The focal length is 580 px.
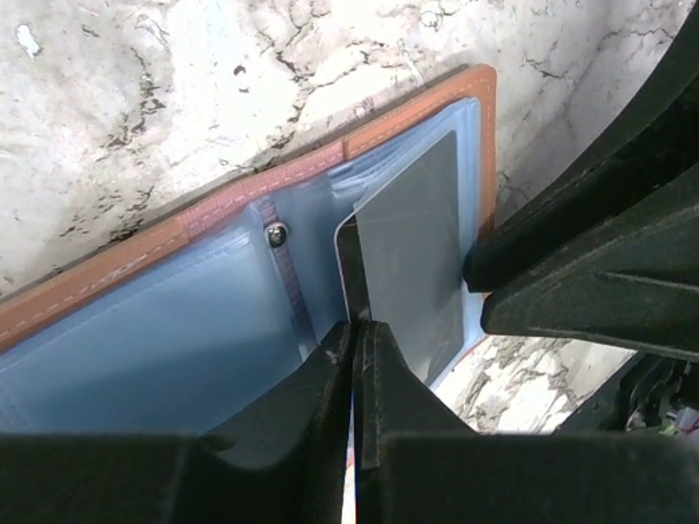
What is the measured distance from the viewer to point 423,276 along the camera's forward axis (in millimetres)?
169

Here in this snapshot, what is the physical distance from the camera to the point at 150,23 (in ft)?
0.361

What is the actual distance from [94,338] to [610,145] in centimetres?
15.2

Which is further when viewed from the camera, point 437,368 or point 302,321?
point 437,368

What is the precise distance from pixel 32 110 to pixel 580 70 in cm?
18.7

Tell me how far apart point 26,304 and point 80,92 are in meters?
0.039

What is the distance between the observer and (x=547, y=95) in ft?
0.669

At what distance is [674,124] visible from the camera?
0.171 m

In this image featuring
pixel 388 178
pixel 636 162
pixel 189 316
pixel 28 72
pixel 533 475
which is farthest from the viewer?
pixel 636 162

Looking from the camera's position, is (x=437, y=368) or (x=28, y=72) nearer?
(x=28, y=72)

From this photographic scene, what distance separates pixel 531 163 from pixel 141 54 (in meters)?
0.146

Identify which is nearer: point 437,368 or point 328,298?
point 328,298

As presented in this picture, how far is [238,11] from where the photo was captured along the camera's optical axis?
0.395 ft

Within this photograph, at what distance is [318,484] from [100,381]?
0.182 feet

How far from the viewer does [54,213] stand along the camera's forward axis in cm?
11.0

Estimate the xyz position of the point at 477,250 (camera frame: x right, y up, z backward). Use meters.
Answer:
(0.042, 0.004, -0.188)

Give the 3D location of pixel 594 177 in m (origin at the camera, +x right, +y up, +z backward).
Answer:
(0.076, 0.026, -0.175)

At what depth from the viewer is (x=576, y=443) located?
0.108 ft

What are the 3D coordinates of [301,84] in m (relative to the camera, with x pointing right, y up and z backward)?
(-0.011, 0.041, -0.136)

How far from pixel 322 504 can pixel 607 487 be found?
0.061m

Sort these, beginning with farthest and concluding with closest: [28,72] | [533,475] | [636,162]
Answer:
[636,162] > [28,72] > [533,475]

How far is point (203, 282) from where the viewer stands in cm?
12.3

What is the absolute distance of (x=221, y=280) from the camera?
0.126 metres
